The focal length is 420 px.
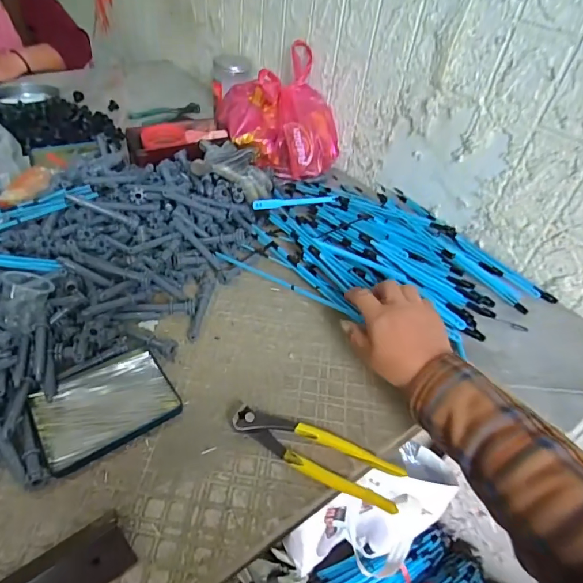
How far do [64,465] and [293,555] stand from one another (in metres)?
0.561

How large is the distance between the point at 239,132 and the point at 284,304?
0.338 meters

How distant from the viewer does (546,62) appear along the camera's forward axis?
0.505 metres

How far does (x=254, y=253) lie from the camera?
2.000 ft

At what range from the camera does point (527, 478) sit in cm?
30.8

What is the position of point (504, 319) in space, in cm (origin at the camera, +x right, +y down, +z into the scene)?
(27.7, 3.7, 56.4)

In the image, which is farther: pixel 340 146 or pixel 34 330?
pixel 340 146

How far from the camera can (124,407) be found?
423 mm

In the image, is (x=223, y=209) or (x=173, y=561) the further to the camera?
(x=223, y=209)

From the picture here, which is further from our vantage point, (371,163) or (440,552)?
(440,552)

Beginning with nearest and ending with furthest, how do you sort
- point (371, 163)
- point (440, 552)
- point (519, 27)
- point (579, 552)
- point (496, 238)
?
point (579, 552) → point (519, 27) → point (496, 238) → point (371, 163) → point (440, 552)

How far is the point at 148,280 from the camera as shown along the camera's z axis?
526 millimetres

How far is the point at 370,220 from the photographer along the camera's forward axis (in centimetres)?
64.7

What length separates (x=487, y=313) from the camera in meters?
0.518

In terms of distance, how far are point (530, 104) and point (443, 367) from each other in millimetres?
371

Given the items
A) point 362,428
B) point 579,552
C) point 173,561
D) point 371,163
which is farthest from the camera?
point 371,163

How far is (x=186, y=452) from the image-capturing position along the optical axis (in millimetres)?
392

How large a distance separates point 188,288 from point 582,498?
0.445 metres

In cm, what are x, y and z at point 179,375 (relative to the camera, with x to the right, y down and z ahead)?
(-12.3, 9.2, 45.0)

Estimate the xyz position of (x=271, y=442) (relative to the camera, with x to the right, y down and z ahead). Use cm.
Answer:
(-2.0, 14.7, 40.5)

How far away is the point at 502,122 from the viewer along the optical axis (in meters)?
0.569

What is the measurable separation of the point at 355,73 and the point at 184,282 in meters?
0.470

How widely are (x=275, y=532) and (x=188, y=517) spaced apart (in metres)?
0.075
